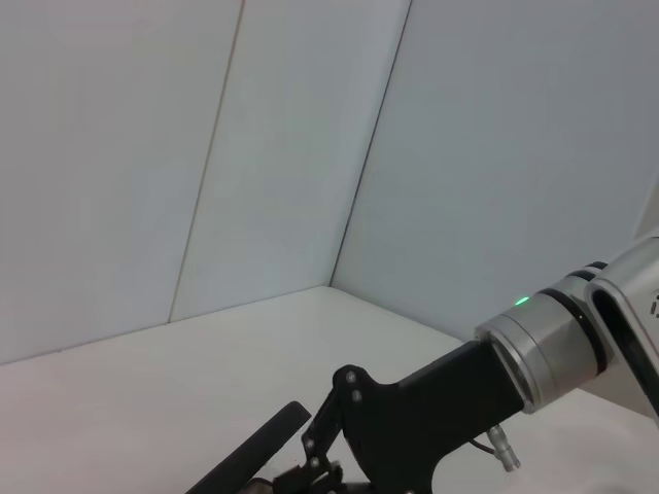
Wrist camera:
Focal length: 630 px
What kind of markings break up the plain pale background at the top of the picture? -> thin slanted seam lines
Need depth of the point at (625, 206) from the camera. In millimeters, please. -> Depth: 822 millimetres.
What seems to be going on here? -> A robot arm is holding its black gripper low over a pale surface, but no specific task is clear.
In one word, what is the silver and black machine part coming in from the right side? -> arm
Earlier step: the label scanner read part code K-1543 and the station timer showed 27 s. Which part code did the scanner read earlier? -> K-1543
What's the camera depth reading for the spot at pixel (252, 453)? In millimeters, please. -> Roughly 326 millimetres.
